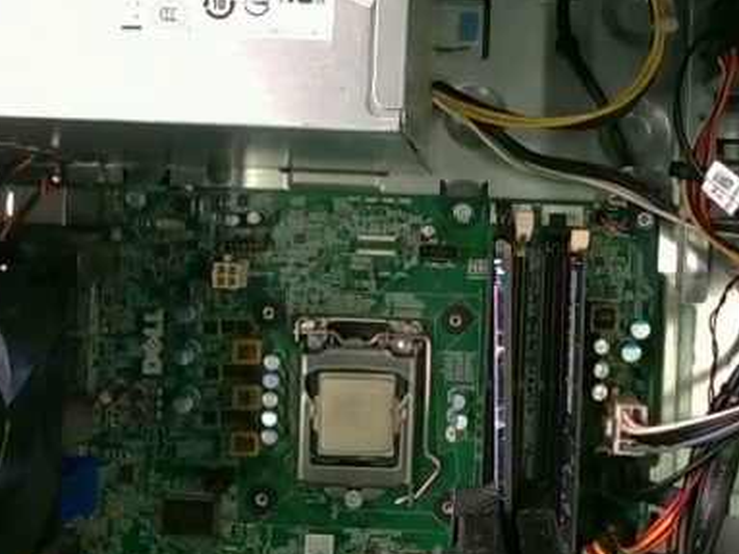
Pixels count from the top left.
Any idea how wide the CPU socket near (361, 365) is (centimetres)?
Roughly 4.7cm.
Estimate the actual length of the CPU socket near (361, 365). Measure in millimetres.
I'd put the CPU socket near (361, 365) at 67mm.
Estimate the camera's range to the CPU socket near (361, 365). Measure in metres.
It's about 0.301m away.
